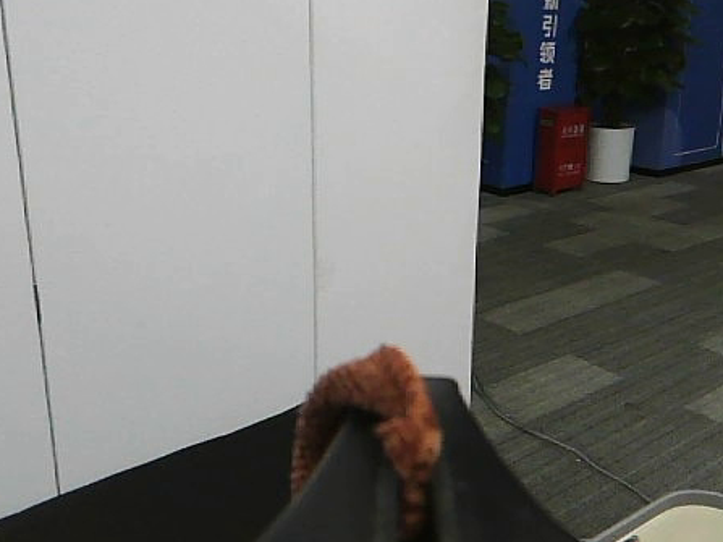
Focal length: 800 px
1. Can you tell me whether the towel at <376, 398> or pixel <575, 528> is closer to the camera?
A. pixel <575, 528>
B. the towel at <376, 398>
B
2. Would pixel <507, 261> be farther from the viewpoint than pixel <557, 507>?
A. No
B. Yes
B
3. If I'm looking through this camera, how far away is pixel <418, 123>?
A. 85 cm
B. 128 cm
B
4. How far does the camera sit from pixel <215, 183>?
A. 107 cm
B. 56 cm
A
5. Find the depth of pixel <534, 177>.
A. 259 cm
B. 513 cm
B
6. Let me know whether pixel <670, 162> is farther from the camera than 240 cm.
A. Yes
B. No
A
